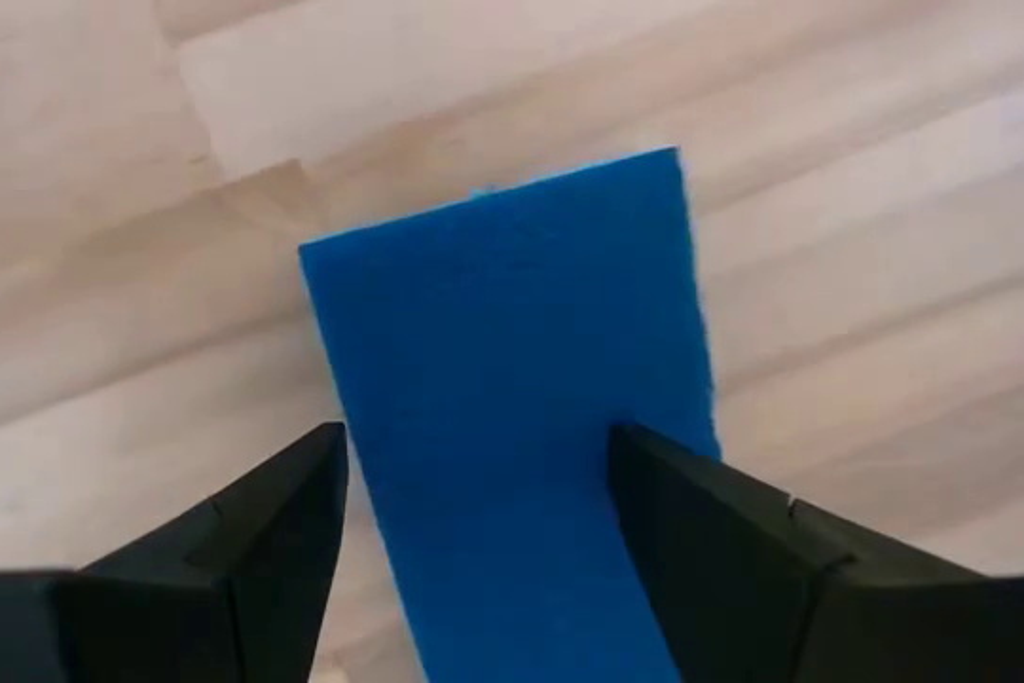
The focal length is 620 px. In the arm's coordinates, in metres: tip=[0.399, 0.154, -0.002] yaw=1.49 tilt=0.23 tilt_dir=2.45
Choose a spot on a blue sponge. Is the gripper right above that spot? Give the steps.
Blue sponge: pixel (505, 304)
Where the gripper would land: (484, 454)
Gap right in the image ≈ 0.002 m
Gap up in the image ≈ 0.027 m
Image right, in the arm's axes = (cos(yaw), sin(yaw)) = (cos(1.49), sin(1.49)) = (0.081, 0.997)
Image up, in the arm's axes = (-sin(yaw), cos(yaw)) = (-0.997, 0.081)
Move = gap right · image right + gap up · image up = 0.002 · (0.081, 0.997) + 0.027 · (-0.997, 0.081) = (-0.027, 0.004) m
New position = tip + move = (0.399, 0.154) + (-0.027, 0.004) = (0.372, 0.158) m
Length of the move = √((-0.027)² + 0.004²) = 0.027 m
Lined up (within 0.02 m)? 0.027 ≥ 0.02, so no
